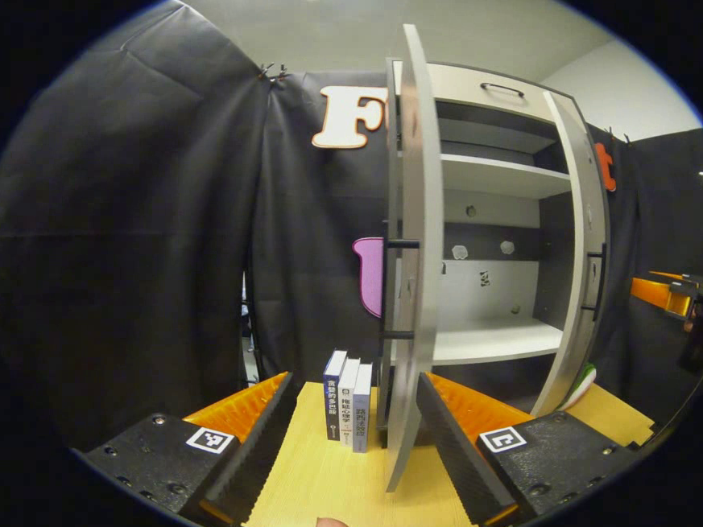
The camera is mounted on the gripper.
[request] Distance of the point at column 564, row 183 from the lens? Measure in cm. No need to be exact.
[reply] 45 centimetres
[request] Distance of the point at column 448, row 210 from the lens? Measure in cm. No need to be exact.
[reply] 68 centimetres
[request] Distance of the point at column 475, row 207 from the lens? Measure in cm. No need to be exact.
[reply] 68 centimetres
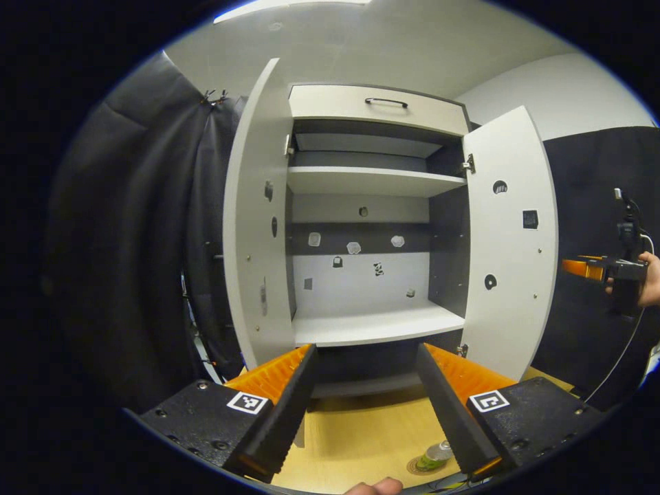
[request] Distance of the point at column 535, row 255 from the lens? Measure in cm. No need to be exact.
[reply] 26 centimetres
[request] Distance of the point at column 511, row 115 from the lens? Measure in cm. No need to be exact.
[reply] 26 centimetres
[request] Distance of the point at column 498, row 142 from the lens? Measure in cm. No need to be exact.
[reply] 33 centimetres
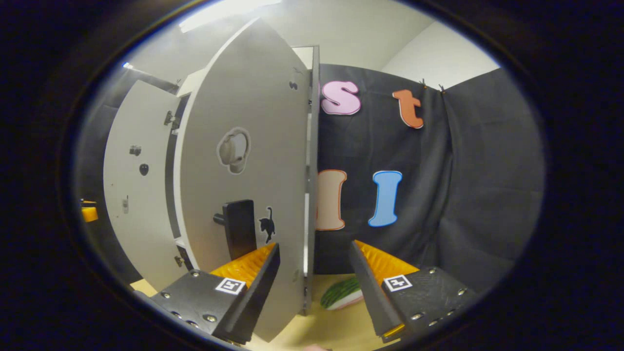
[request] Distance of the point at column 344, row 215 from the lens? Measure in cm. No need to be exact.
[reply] 69 centimetres
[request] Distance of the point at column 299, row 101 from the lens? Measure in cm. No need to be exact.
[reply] 27 centimetres
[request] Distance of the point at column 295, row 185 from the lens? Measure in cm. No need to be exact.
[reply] 28 centimetres
